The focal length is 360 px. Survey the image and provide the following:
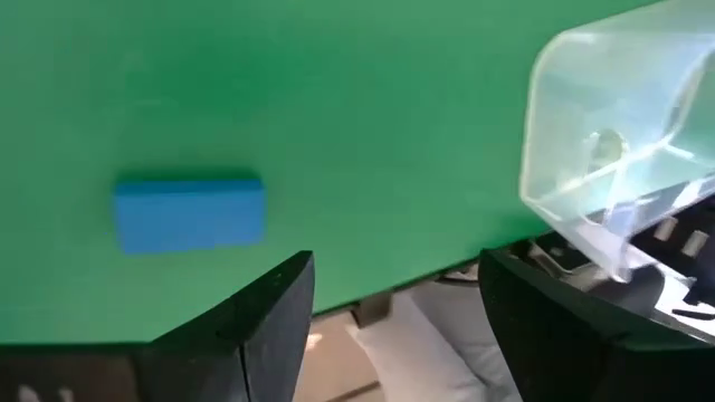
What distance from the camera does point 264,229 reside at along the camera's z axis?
20.0 centimetres

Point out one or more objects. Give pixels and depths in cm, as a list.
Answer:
- blue bar [190,212]: 17.0 cm

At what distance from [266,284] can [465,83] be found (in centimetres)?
17.1

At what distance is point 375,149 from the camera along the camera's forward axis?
20.2 cm

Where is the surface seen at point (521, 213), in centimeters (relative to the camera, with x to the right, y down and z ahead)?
(12.9, 0.7, 29.0)

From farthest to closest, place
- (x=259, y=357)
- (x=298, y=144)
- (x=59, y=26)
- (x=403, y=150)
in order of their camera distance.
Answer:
1. (x=403, y=150)
2. (x=298, y=144)
3. (x=59, y=26)
4. (x=259, y=357)

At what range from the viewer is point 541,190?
0.28 metres

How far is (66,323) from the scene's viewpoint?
0.18 meters

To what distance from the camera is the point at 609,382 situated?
0.06 m

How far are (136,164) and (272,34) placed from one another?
0.264 feet

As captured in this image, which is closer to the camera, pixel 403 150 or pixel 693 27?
pixel 403 150

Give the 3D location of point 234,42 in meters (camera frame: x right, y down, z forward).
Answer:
(-0.051, -0.066, 0.147)

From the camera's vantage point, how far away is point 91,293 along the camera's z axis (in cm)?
17.6

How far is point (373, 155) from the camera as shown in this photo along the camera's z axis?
20.4 cm

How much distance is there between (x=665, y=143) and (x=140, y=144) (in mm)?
389

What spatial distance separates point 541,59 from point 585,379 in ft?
0.69

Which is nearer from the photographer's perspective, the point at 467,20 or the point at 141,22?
the point at 141,22

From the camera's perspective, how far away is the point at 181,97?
149 millimetres
